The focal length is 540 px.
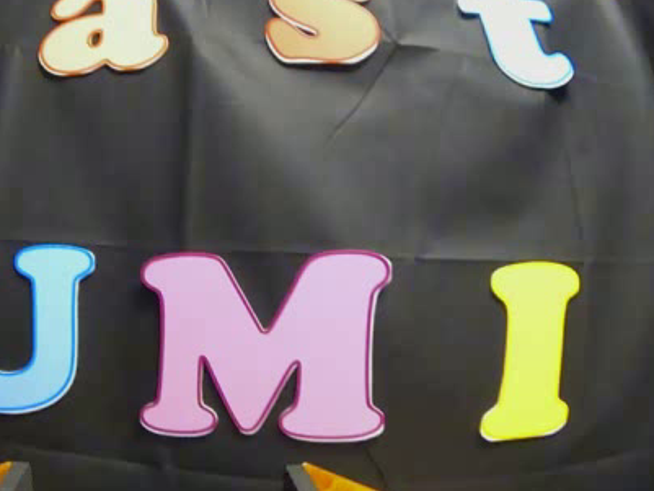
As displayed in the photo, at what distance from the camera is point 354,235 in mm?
774

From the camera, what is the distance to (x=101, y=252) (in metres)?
0.723

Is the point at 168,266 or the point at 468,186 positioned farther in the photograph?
the point at 468,186

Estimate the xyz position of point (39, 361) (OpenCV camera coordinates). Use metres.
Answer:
(-0.418, 0.204, 0.674)

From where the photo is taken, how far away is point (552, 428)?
757 millimetres

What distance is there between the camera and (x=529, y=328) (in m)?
0.782

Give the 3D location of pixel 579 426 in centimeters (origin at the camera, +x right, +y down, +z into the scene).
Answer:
(45.5, 33.0, 76.5)

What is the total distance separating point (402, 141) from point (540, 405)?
0.525 metres

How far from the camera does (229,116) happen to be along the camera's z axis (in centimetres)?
79.4

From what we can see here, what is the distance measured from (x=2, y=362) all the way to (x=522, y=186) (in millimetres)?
900

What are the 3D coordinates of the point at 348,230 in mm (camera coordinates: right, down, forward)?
(32, -24, 775)

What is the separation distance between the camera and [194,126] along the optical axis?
78.4cm

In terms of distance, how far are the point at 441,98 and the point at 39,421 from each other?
2.915 ft

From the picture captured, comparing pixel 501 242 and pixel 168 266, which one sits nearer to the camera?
pixel 168 266

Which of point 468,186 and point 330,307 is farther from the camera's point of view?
point 468,186

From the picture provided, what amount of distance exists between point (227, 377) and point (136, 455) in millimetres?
201

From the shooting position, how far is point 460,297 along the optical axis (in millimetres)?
777

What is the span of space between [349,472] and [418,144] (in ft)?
1.896

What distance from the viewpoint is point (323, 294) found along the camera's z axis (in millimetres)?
744

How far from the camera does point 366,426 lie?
2.361 feet

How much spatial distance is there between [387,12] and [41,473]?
1.102 metres
